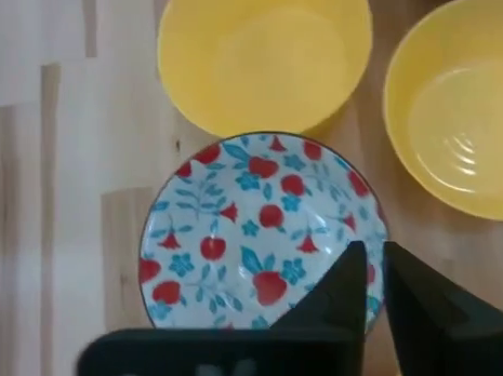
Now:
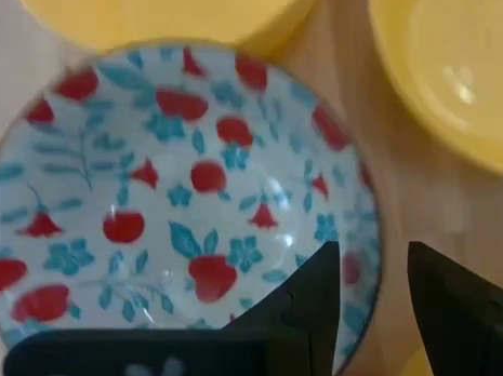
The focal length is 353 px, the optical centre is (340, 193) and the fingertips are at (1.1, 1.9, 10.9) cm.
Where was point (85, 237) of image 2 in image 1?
[190, 252]
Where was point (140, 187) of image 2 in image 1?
[225, 221]
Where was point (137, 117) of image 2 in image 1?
[234, 175]
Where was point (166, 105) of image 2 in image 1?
[252, 168]
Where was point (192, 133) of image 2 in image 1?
[264, 186]
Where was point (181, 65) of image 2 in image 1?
[269, 145]
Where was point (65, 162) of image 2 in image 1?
[188, 202]
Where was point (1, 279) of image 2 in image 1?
[148, 272]
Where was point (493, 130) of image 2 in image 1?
[468, 186]
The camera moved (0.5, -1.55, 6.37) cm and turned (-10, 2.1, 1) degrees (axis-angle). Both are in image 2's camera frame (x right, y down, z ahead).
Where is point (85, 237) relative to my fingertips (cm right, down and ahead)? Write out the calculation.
In image 1: (190, 252)
Lens distortion: small
With the camera's turn undone = (190, 252) rotated by (10, -2.1, -1) degrees = (177, 193)
Parallax in x = 177 − 85 = 92 px
Pixels from centre = 177 − 340 = -163 px
Depth = (focal length × move right − pixels from centre × move ahead) ÷ parallax = (353 × 0.5 − (-163) × 6.37) ÷ 92 = (176.5 − (-1038.31)) ÷ 92 = 1214.81 ÷ 92 = 13.2 cm
Right of the camera = (x − centre x) × depth ÷ focal length = (85 − 340) × 13.2 ÷ 353 = -9.5 cm
Down from the camera = (y − centre y) × depth ÷ focal length = (237 − 193) × 13.2 ÷ 353 = 1.6 cm
Offset = (right, down, depth) − fingertips = (-9.5, 1.6, 13.2) − (1.1, 1.9, 10.9) = (-10.6, -0.3, 2.3) cm
Would the fingertips close on that exact spot? no
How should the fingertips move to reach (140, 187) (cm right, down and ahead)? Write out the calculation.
In image 1: (225, 221)
Lens distortion: small
With the camera's turn undone = (225, 221) rotated by (10, -2.1, -1) degrees = (210, 161)
Parallax in x = 210 − 140 = 70 px
Pixels from centre = 210 − 340 = -130 px
Depth = (focal length × move right − pixels from centre × move ahead) ÷ parallax = (353 × 0.5 − (-130) × 6.37) ÷ 70 = (176.5 − (-828.1)) ÷ 70 = 1004.6 ÷ 70 = 14.4 cm
Right of the camera = (x − centre x) × depth ÷ focal length = (140 − 340) × 14.4 ÷ 353 = -8.2 cm
Down from the camera = (y − centre y) × depth ÷ focal length = (187 − 193) × 14.4 ÷ 353 = -0.2 cm
Offset = (right, down, depth) − fingertips = (-8.2, -0.2, 14.4) − (1.1, 1.9, 10.9) = (-9.3, -2.1, 3.5) cm
Would the fingertips close on that exact spot? no
